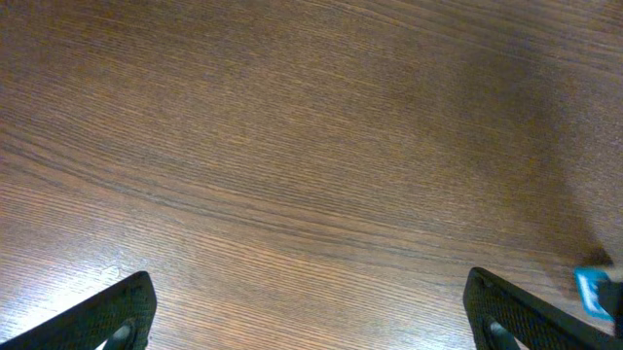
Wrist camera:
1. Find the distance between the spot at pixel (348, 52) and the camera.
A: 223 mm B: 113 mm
A
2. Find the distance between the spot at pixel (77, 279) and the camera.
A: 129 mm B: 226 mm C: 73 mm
B
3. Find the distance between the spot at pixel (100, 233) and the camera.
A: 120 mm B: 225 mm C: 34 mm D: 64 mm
B
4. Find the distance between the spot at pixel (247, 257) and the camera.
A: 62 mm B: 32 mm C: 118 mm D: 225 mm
D
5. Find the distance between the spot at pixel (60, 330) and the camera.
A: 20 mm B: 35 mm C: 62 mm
C
